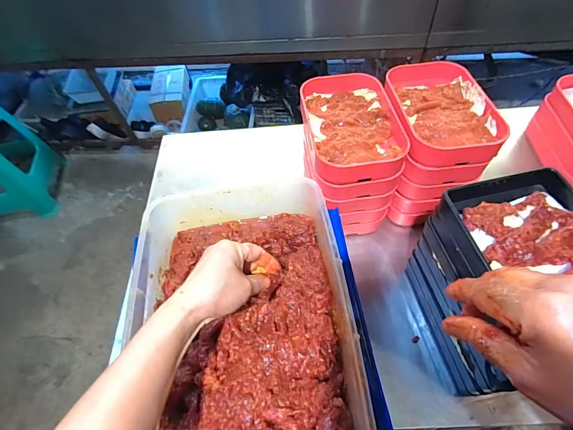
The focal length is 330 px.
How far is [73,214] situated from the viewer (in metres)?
1.545

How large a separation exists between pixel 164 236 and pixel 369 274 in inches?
12.55

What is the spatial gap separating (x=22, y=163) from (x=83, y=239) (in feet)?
1.906

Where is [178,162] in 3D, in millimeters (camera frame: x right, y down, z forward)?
(-225, -109, 694)

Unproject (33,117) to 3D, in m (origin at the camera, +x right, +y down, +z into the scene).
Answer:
(-1.308, -0.504, 1.729)

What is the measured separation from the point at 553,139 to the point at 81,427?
0.726 m

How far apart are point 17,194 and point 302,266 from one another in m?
1.591

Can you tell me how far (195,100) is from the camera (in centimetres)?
182.6

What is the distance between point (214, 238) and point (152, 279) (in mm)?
111

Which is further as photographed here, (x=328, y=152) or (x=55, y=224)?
(x=55, y=224)

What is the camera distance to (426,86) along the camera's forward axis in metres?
0.519

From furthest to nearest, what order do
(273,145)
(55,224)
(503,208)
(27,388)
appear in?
(55,224) > (27,388) > (273,145) > (503,208)

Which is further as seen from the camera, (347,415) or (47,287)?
(47,287)

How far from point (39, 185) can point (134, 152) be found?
0.431 meters

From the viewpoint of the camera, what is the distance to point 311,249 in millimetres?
496

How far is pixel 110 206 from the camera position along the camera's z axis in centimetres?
151.4

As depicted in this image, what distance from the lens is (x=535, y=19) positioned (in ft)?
4.199

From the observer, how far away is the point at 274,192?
19.42 inches

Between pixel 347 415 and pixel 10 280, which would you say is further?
pixel 10 280

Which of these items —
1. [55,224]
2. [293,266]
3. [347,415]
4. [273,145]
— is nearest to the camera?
[347,415]

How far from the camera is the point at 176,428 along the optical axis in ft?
1.304

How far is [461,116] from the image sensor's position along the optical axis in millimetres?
465

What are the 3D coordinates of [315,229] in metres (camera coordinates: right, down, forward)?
(0.044, 0.023, 0.513)
